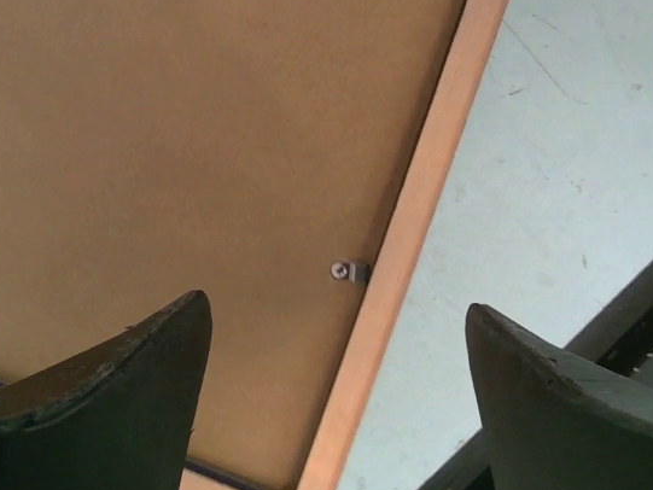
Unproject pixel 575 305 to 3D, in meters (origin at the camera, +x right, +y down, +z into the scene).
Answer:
(0.132, 0.032, 0.270)

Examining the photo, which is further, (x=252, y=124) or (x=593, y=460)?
(x=252, y=124)

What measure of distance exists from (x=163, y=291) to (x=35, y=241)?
70 mm

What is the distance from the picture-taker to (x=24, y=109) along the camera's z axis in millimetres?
266

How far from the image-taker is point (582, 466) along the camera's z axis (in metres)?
0.077

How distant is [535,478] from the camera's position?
0.097 metres

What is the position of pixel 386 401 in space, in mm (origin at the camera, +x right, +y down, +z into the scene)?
(32, 84, 275)

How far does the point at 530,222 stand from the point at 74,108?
240mm

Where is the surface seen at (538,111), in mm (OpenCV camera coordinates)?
(110, -69, 264)

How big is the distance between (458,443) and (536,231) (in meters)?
0.121

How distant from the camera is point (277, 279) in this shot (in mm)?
264

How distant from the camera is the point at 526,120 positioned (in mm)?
265

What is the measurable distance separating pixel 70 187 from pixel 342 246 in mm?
140

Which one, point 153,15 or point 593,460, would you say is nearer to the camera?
point 593,460

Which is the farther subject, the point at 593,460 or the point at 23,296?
the point at 23,296

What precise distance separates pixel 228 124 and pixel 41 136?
3.76 inches

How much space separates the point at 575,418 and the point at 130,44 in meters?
0.261

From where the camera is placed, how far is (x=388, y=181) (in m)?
0.260

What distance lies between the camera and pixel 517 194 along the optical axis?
26.7 centimetres

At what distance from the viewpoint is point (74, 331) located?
26.8 cm

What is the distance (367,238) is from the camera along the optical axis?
26.2 centimetres
